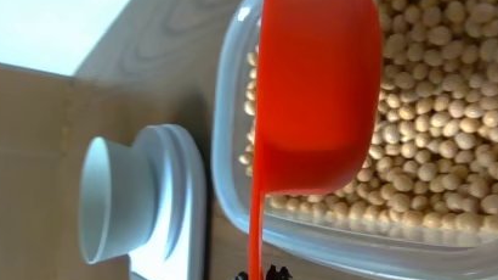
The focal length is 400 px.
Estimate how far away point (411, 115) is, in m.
0.14
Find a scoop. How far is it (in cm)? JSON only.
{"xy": [320, 34], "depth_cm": 9.4}
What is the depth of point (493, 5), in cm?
12.1
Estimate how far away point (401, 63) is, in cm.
14.4
